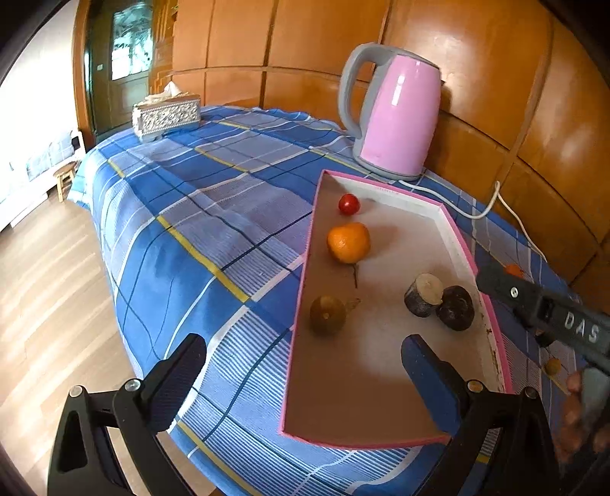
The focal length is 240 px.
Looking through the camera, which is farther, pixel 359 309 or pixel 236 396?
pixel 359 309

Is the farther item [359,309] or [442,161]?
[442,161]

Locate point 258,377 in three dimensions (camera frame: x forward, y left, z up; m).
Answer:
(0.156, 0.033, -0.082)

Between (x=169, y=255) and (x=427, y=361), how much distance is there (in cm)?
22.9

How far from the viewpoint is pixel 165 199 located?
0.262m

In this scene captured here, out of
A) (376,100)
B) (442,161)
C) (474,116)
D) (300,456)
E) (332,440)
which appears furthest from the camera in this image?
(442,161)

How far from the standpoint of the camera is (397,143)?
13.53 inches

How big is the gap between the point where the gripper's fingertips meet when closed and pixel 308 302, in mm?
57

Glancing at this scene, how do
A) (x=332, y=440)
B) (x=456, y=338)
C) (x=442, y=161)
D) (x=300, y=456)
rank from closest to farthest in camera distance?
(x=332, y=440)
(x=300, y=456)
(x=456, y=338)
(x=442, y=161)

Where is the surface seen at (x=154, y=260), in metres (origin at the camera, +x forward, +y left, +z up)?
(0.209, 0.155, 0.006)

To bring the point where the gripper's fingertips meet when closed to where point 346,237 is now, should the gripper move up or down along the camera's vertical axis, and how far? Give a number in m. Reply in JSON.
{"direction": "up", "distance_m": 0.059}

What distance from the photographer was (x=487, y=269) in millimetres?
120

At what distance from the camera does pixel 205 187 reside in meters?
0.291

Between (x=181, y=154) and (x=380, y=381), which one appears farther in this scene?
(x=181, y=154)

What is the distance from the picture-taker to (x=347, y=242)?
0.202 meters

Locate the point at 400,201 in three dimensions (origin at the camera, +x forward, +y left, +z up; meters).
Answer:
(0.310, -0.140, 0.093)

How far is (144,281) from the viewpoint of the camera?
209mm

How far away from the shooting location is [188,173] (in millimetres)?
316

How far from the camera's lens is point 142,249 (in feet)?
0.713

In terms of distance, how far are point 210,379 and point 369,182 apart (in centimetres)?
30.0

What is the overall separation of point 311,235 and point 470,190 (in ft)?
1.639

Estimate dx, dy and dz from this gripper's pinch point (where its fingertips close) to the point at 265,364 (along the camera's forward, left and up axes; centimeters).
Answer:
(2.7, 2.7, -3.6)

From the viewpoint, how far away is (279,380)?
15.2cm

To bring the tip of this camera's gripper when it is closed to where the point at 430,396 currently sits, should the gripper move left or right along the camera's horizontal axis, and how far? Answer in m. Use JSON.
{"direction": "right", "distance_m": 0.051}

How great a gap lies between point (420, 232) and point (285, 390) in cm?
26.4

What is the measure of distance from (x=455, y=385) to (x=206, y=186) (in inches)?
13.20

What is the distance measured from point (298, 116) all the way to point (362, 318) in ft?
2.164
